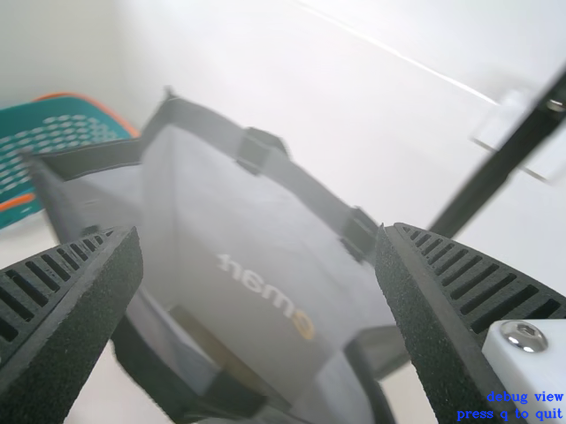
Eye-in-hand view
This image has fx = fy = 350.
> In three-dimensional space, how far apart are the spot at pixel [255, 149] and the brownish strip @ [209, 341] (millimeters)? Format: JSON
{"estimate_mm": 383}
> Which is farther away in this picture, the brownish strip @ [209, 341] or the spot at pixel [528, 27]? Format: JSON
{"estimate": "brownish strip @ [209, 341]"}
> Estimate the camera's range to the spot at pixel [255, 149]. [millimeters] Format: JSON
{"estimate_mm": 291}
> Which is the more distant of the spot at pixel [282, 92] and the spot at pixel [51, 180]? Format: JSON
{"estimate": "spot at pixel [282, 92]"}
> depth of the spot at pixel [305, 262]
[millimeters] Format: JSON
{"estimate_mm": 330}
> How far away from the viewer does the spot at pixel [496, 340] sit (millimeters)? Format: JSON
{"estimate_mm": 61}
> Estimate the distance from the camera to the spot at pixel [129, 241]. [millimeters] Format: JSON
{"estimate_mm": 107}
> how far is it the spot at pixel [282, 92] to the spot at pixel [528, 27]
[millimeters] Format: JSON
{"estimate_mm": 370}
